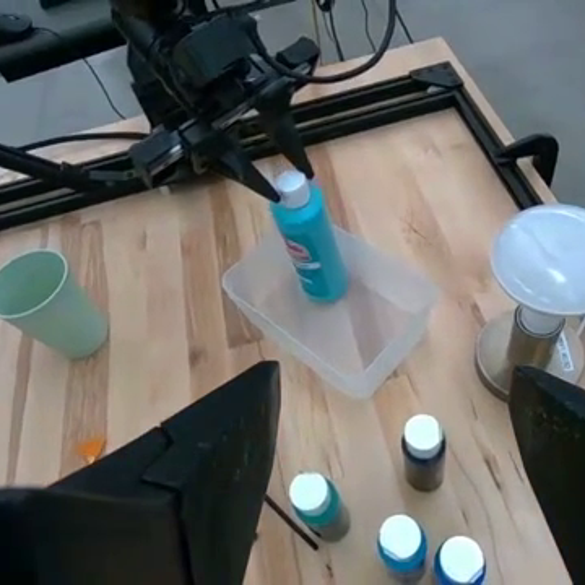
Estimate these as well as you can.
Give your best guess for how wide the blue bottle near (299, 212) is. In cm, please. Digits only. 4.4
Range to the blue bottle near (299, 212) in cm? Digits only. 45.6
